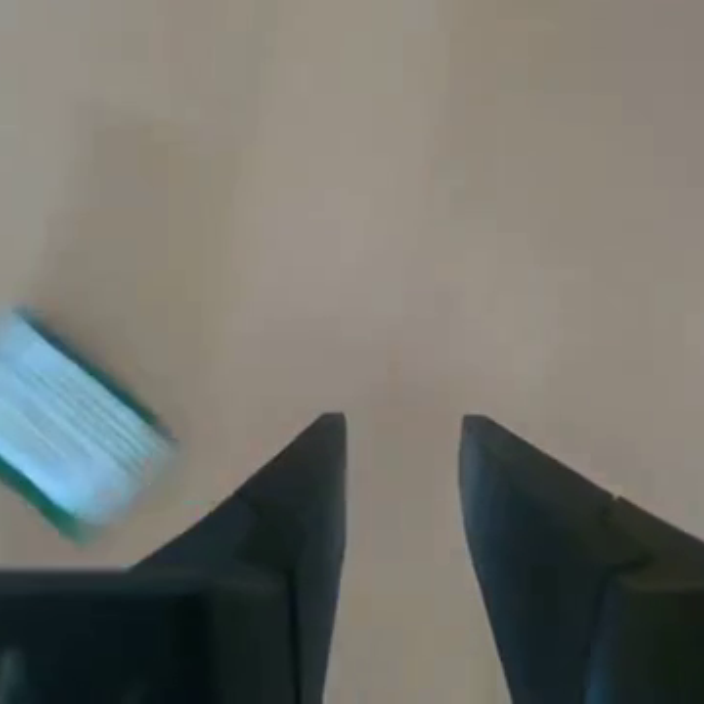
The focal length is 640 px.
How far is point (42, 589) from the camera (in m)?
0.03
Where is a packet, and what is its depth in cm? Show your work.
Position in the image: (51, 423)
Edges: (3, 482), (98, 368)
Apparent size = √((98 − 3)² + (482 − 368)²) = 148 px
Actual size ≈ 3.7 cm
Depth = focal length × actual size / apparent size = 640 × 3.7 / 148 = 16.0 cm
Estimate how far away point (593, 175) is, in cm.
17.4
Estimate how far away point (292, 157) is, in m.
0.17
